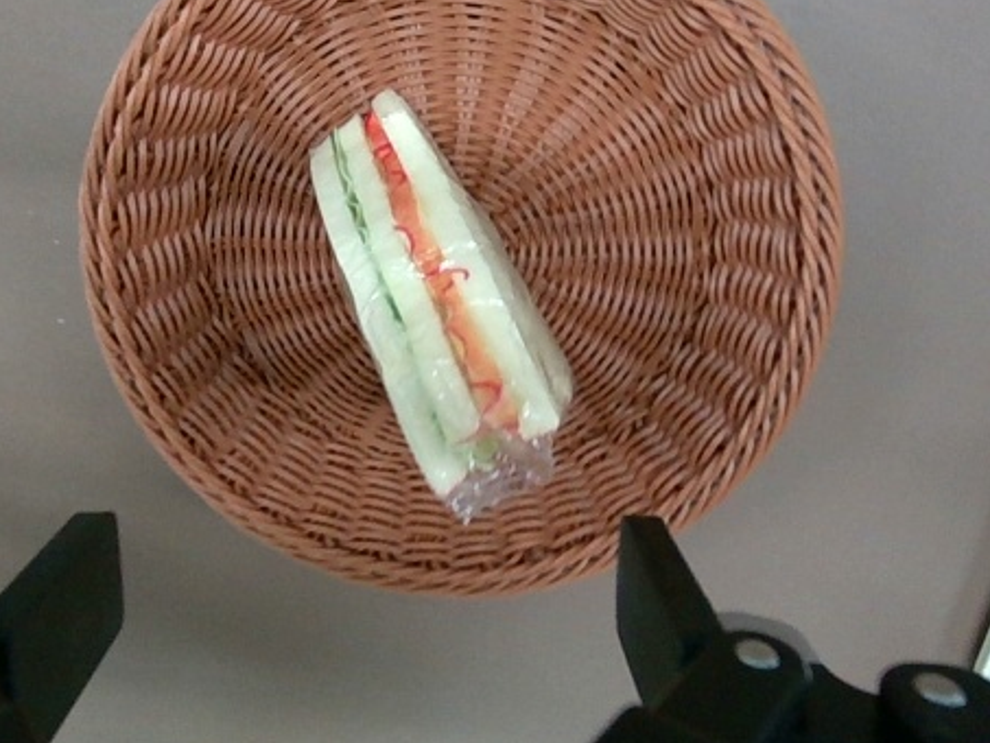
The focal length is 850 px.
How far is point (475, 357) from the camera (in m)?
0.273
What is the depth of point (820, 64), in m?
0.352
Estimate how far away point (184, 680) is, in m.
0.449
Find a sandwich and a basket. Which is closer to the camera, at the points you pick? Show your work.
Sandwich: at (433, 296), depth ≈ 28.6 cm
Basket: at (674, 138), depth ≈ 35.0 cm
Depths: 28.6 < 35.0
Answer: sandwich
